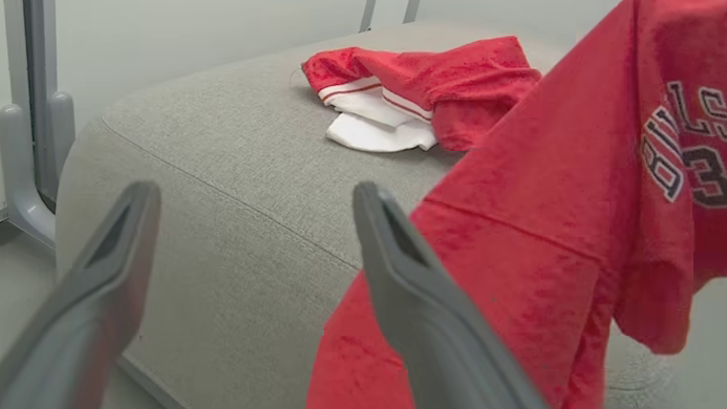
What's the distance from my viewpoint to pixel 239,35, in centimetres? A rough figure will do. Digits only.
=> 100
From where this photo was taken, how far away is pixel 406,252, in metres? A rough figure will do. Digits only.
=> 0.08
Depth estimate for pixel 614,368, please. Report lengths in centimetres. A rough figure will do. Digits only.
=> 33
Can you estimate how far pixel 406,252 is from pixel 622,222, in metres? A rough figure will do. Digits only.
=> 0.14
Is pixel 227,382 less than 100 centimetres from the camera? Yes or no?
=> Yes
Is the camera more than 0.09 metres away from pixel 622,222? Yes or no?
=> Yes
